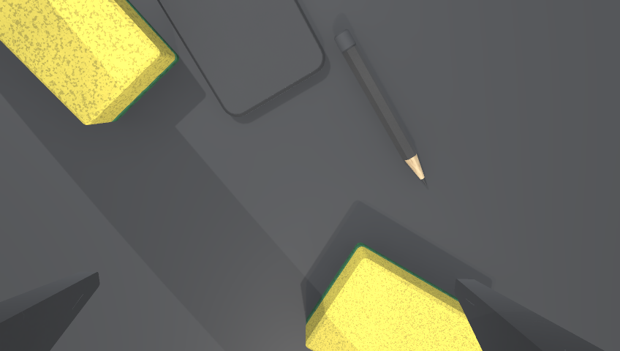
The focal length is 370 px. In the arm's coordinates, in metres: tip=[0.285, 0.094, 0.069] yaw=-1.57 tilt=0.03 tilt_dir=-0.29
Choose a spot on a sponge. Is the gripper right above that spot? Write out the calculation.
Sponge: pixel (386, 311)
Spot straight below the gripper: (295, 179)
Gap right in the picture ≈ 0.060 m
Gap up in the picture ≈ -0.078 m
Picture right, in the arm's axes = (cos(yaw), sin(yaw)) = (cos(-1.57), sin(-1.57)) = (0.001, -1.000)
Picture up, in the arm's axes = (-sin(yaw), cos(yaw)) = (1.000, 0.001)
Move = gap right × picture right + gap up × picture up = 0.060 × (0.001, -1.000) + (-0.078) × (1.000, 0.001) = (-0.078, -0.060) m
Target = tip + move = (0.285, 0.094) + (-0.078, -0.060) = (0.207, 0.034) m
Distance to move = √((-0.078)² + (-0.060)²) = 0.098 m
Lined up (within 0.02 m)? 0.098 ≥ 0.02, so no
